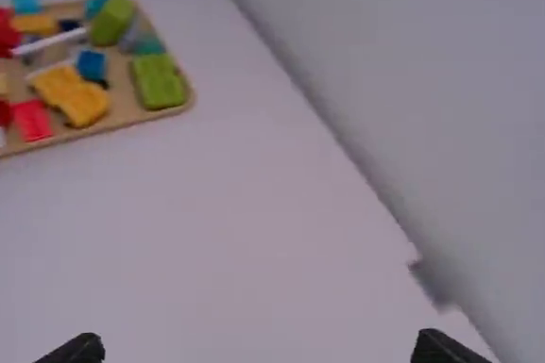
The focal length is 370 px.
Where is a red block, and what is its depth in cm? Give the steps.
Pixel: (31, 117)
Endpoints: (17, 124), (48, 116)
Apparent size = √((48 − 17)² + (124 − 116)²) = 32 px
Actual size ≈ 3.6 cm
Depth = focal length × actual size / apparent size = 370 × 3.6 / 32 = 41.6 cm
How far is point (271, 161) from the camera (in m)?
0.503
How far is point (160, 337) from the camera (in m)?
0.362
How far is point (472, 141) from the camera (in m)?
0.394
